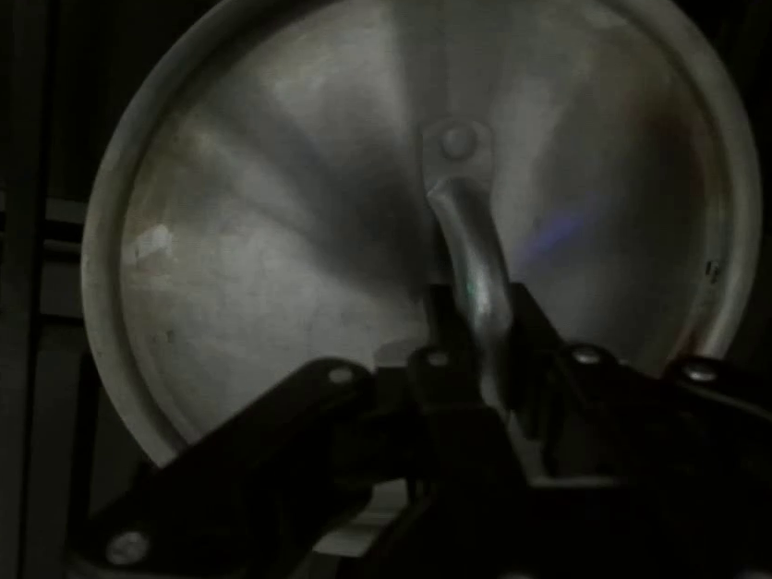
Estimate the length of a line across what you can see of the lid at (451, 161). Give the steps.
Actual size ≈ 18.0 cm
Edge pixels: (85, 230), (742, 107)
Size in pixels = √((742 - 85)² + (230 - 107)²) = 668 px
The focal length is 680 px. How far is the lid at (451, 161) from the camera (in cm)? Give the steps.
Distance = focal length × actual size / size in pixels = 680 × 18.0 / 668 = 18.3 cm
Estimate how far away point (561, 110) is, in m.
0.182
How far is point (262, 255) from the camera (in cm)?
18.5
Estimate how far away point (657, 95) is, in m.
0.187
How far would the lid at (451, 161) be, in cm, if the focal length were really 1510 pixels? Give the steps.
Distance = focal length × actual size / size in pixels = 1510 × 18.0 / 668 = 40.7 cm
